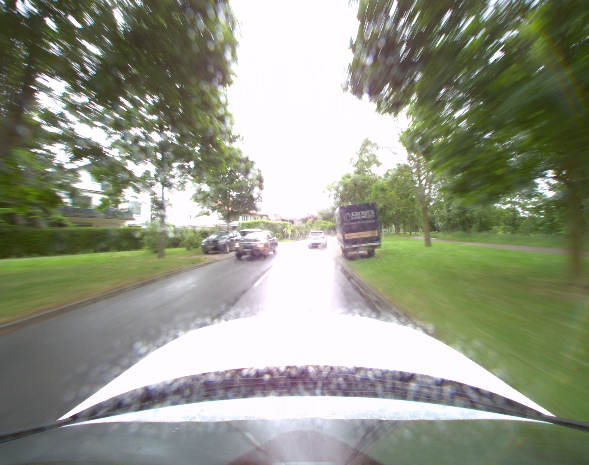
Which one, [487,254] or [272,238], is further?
[272,238]

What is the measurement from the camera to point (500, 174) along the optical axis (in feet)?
19.6

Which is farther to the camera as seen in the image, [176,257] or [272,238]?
[272,238]

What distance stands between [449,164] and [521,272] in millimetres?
3859

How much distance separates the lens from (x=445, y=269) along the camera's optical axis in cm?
680

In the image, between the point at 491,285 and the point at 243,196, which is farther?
the point at 243,196

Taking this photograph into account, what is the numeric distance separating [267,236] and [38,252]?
14.8 metres

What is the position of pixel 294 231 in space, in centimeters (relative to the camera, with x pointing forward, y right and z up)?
(3770, -63, -11)

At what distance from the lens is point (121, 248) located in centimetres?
1840

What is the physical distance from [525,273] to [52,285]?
478 inches

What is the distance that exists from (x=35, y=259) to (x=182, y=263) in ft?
28.2

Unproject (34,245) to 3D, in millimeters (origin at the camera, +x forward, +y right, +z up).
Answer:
(14089, -16864, -922)

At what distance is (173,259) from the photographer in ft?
38.6

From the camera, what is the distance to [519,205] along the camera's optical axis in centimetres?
3416

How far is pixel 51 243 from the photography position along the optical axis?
14.8 metres

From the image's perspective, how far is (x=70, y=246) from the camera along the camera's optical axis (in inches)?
615

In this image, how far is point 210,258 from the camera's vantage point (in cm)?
1220

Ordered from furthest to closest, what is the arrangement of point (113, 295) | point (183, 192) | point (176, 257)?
point (183, 192) → point (176, 257) → point (113, 295)

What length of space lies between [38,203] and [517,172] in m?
15.5

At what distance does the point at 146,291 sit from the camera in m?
5.85

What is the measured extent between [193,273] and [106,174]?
7202 mm

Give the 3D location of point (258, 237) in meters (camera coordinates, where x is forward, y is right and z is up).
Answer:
(15.70, -2.85, -0.44)

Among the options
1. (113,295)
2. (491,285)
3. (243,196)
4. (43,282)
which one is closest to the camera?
(491,285)
